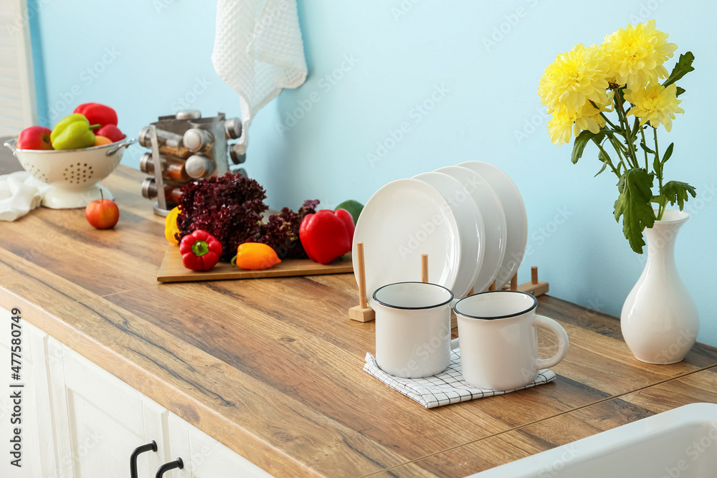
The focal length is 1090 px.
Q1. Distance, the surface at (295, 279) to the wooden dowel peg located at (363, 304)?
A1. 0.7 feet

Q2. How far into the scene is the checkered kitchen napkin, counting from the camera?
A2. 4.0 feet

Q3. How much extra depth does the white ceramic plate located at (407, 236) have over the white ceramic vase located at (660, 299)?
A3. 0.7 feet

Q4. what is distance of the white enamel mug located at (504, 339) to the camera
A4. 3.9 feet

